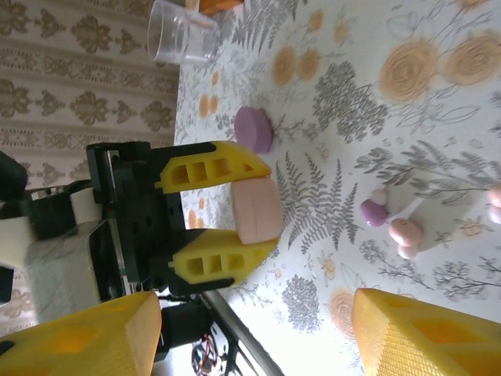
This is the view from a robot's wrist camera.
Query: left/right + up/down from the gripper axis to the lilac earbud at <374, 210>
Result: It's 0.088 meters to the right and 0.036 meters down in the gripper's frame.
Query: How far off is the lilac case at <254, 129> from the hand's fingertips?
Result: 0.257 meters in a straight line.
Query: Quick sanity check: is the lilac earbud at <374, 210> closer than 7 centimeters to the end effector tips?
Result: no
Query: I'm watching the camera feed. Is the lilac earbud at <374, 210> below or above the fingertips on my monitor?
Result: The lilac earbud at <374, 210> appears above the fingertips in the picture.
